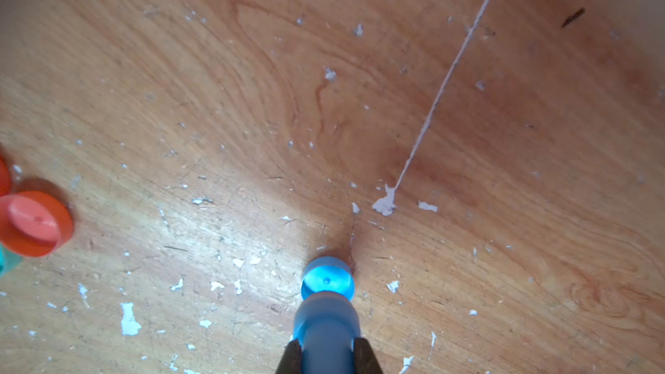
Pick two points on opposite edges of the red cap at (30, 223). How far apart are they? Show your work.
Actual size ≈ 2.7 cm
Opposite edges: (24, 191), (37, 256)
Size in the image = √((37 - 24)² + (256 - 191)²) = 66 px
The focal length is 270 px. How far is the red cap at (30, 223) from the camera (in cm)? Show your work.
Distance from the camera = focal length · actual size / size in the image = 270 · 2.7 / 66 = 11.0 cm
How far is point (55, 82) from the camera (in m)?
0.10
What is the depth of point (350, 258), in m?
0.14
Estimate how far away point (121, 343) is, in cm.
14.2
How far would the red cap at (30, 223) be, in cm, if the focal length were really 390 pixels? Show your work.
Distance from the camera = focal length · actual size / size in the image = 390 · 2.7 / 66 = 16.0 cm
